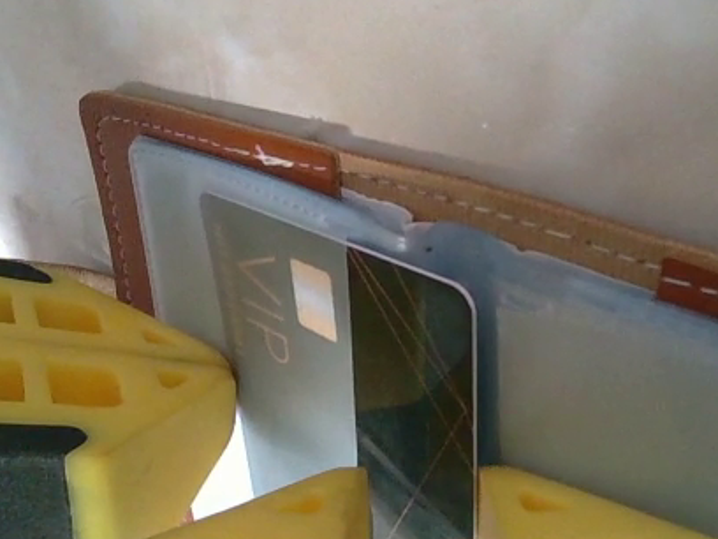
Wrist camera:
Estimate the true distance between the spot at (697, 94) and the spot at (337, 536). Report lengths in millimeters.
57
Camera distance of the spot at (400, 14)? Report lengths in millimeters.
80
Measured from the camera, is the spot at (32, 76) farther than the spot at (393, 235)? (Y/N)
Y
